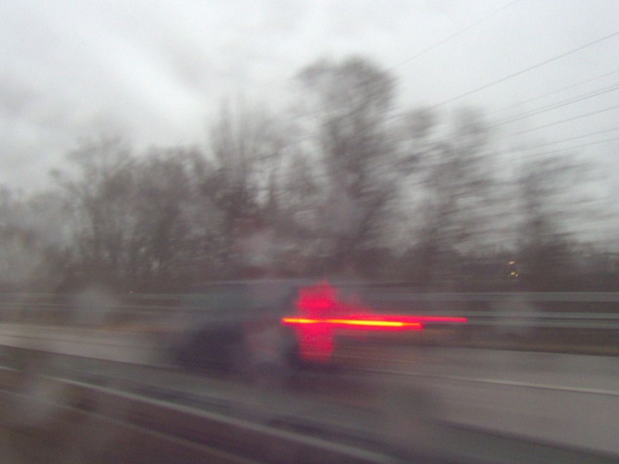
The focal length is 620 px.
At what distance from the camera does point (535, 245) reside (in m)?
16.7

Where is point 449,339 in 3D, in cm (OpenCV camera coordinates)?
(149, 112, 650)

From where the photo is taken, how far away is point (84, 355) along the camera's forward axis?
42.7 ft

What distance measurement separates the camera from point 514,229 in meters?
16.9

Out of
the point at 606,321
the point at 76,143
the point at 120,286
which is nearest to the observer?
the point at 606,321

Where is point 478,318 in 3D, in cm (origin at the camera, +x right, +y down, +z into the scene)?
(184, 92, 667)

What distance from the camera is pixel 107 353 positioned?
1331 cm

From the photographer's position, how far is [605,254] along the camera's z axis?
15.8 metres

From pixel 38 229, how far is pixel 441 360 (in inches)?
1482

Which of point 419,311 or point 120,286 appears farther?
point 120,286

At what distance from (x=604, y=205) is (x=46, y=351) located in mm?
15571

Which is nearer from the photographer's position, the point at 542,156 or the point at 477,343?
the point at 477,343

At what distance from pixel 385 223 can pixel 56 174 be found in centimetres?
3803

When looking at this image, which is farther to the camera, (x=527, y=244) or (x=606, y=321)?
(x=527, y=244)

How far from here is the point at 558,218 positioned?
1667 centimetres

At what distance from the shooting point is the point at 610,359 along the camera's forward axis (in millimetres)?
12042

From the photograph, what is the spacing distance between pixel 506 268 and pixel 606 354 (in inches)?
240

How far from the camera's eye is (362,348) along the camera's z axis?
695 centimetres

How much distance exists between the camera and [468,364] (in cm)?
649

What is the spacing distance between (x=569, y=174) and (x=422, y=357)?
38.4 ft

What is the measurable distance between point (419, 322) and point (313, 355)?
57.4 inches

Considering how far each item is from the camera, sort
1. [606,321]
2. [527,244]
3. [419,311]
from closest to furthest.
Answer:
[419,311] → [606,321] → [527,244]

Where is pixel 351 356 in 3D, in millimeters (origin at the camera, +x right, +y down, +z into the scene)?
(476, 1373, 6941)
